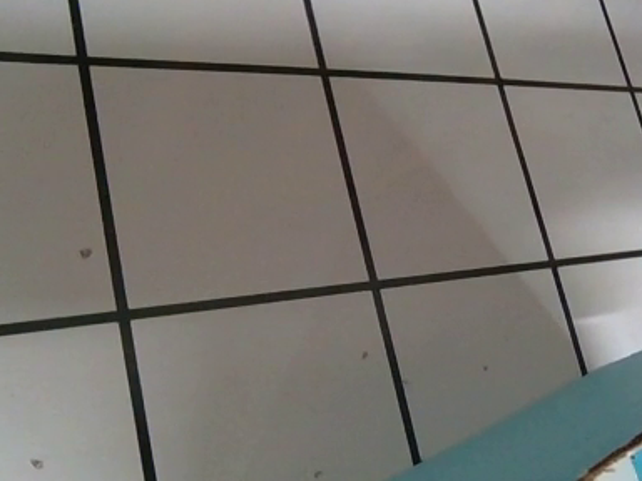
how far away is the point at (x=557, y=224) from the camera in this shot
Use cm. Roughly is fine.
33
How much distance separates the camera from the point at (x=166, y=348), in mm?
236
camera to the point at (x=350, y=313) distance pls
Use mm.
267
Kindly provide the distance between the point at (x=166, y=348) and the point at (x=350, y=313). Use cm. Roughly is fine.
7
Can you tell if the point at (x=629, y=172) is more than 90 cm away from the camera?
no
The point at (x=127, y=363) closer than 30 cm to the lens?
yes
